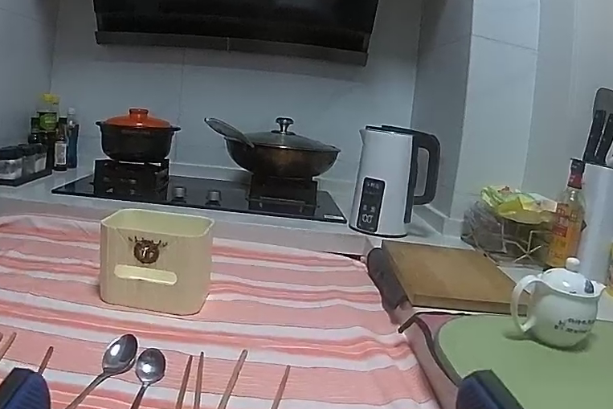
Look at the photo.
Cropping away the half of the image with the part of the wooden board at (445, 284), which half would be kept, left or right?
left
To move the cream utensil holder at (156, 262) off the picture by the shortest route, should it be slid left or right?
left
